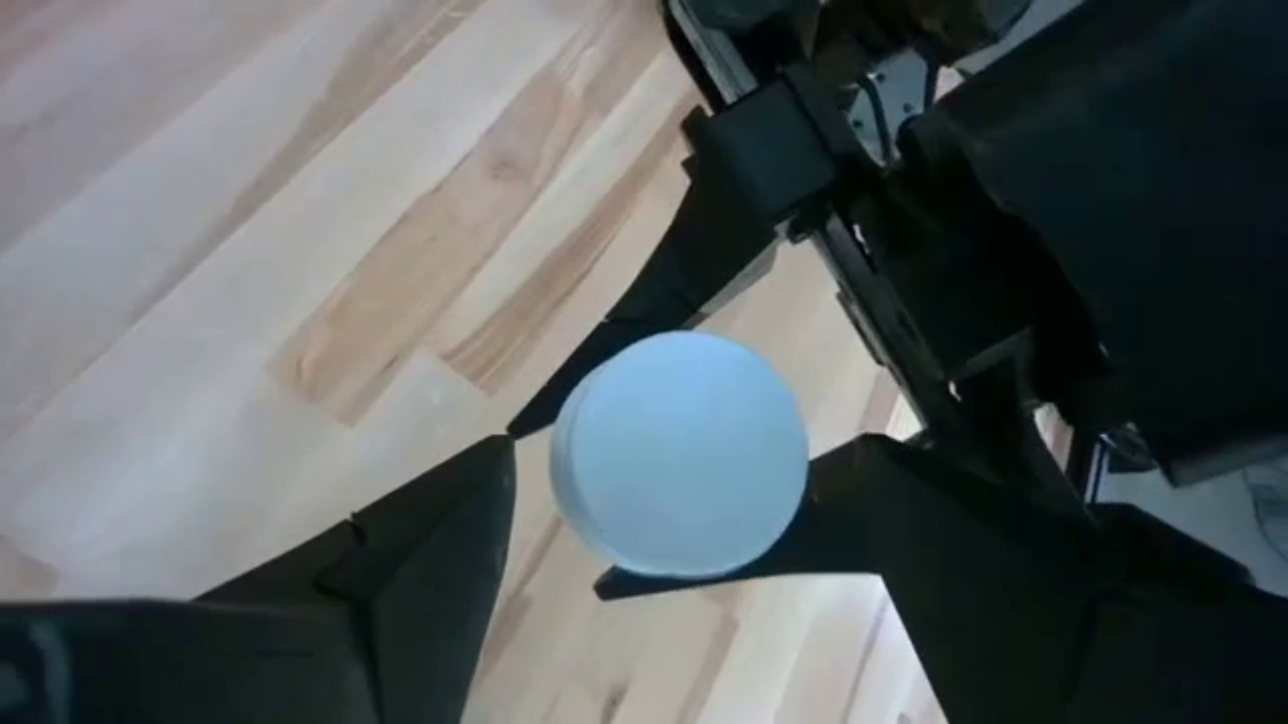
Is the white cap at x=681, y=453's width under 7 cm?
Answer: yes
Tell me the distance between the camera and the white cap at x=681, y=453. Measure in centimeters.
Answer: 9.6
